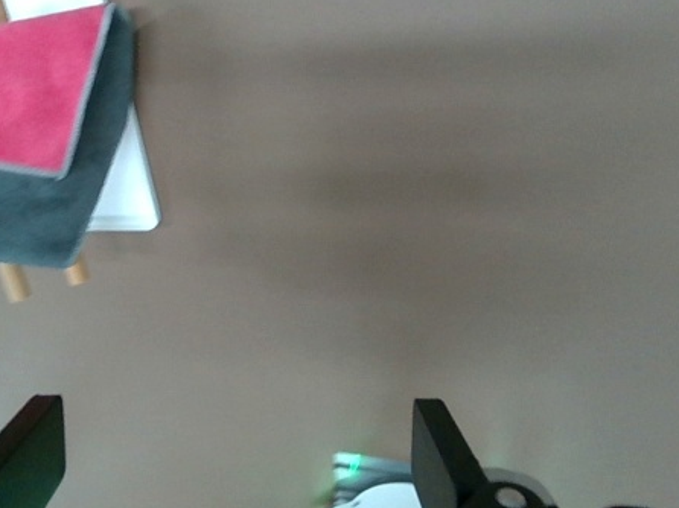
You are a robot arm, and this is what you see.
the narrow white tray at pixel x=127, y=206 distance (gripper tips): 44.0 centimetres
